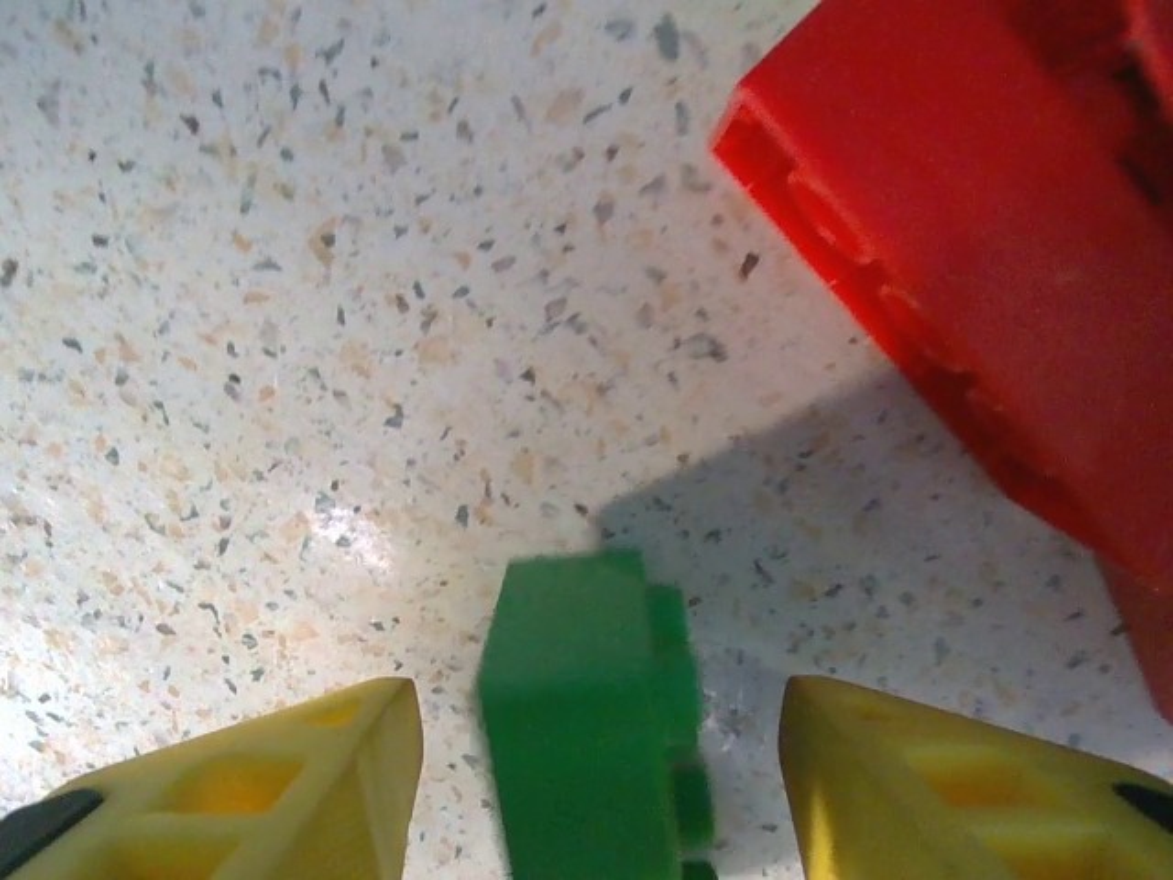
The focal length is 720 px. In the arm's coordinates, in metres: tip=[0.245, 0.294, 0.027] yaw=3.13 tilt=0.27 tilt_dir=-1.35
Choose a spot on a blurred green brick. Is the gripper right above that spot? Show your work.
Blurred green brick: at (583, 752)
Going straight down, the gripper lands at: (599, 713)
Gap right in the image ≈ 0.000 m
Gap up in the image ≈ 0.011 m, after correcting for the viewing angle (in raw pixels, the point is below the landing spot)
Image right, in the arm's axes = (cos(yaw), sin(yaw)) = (cos(3.13), sin(3.13)) = (-1.000, 0.012)
Image up, in the arm's axes = (-sin(yaw), cos(yaw)) = (-0.012, -1.000)
Move = gap right · image right + gap up · image up = 0.000 · (-1.000, 0.012) + 0.011 · (-0.012, -1.000) = (0.000, -0.011) m
Goal = tip + move = (0.245, 0.294) + (0.000, -0.011) = (0.245, 0.283) m
Distance to move = √(0.000² + (-0.011)²) = 0.011 m
Lined up (within 0.02 m)? 0.011 < 0.02, so yes
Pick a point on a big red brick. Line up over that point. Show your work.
Big red brick: at (990, 275)
Going straight down, the gripper lands at: (599, 713)
Gap right in the image ≈ 0.036 m
Gap up in the image ≈ 0.054 m
Image right, in the arm's axes = (cos(yaw), sin(yaw)) = (cos(3.13), sin(3.13)) = (-1.000, 0.012)
Image up, in the arm's axes = (-sin(yaw), cos(yaw)) = (-0.012, -1.000)
Move = gap right · image right + gap up · image up = 0.036 · (-1.000, 0.012) + 0.054 · (-0.012, -1.000) = (-0.037, -0.054) m
Goal = tip + move = (0.245, 0.294) + (-0.037, -0.054) = (0.208, 0.240) m
Distance to move = √((-0.037)² + (-0.054)²) = 0.065 m
Lined up before the move (within 0.02 m)? 0.065 ≥ 0.02, so no
